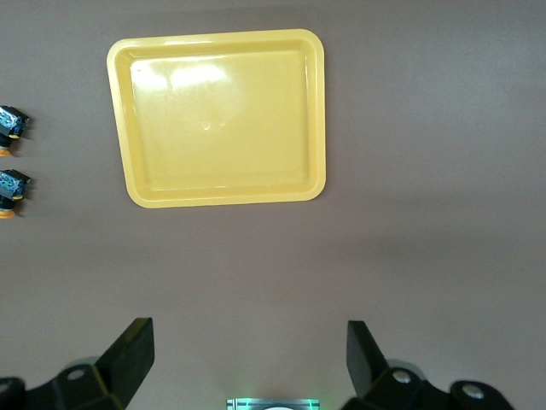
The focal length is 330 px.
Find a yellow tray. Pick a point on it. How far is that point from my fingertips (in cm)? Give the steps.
Where the fingertips would meet: pixel (253, 326), depth ~ 16.4 cm
Yellow tray: pixel (218, 113), depth ~ 55.1 cm
Forward = object depth - fingertip depth = 55.1 - 16.4 = 38.7 cm
Right of the fingertips ~ -8.3 cm
Down from the fingertips ~ -21.5 cm
Distance = sqrt(forward**2 + right**2 + down**2) = sqrt(38.7**2 + (-8.3)**2 + (-21.5)**2) = 45.0 cm
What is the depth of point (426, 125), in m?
0.552
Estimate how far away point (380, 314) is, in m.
0.640
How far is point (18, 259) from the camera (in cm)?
61.7
